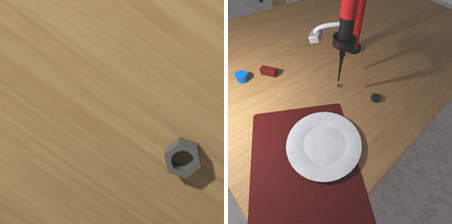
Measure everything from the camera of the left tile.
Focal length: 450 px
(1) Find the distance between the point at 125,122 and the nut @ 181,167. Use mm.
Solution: 35
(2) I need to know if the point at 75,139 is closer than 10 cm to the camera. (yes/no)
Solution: No
